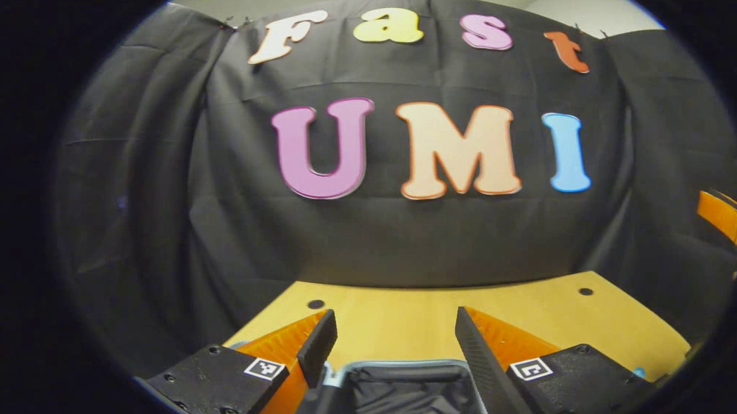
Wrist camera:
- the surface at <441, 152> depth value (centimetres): 58.8
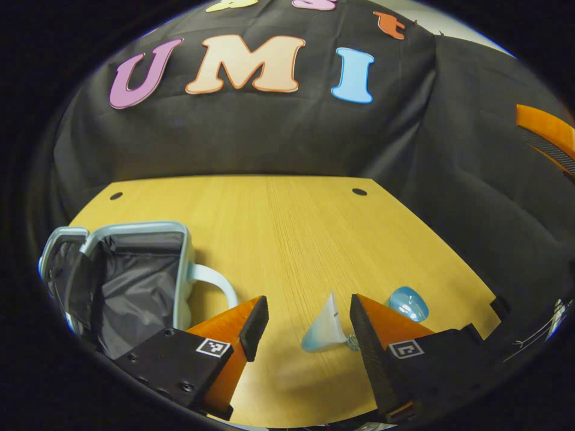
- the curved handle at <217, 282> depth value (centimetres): 22.6
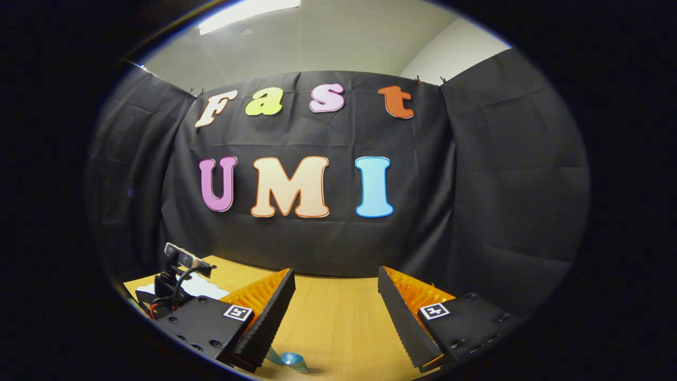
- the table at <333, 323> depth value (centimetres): 40.7
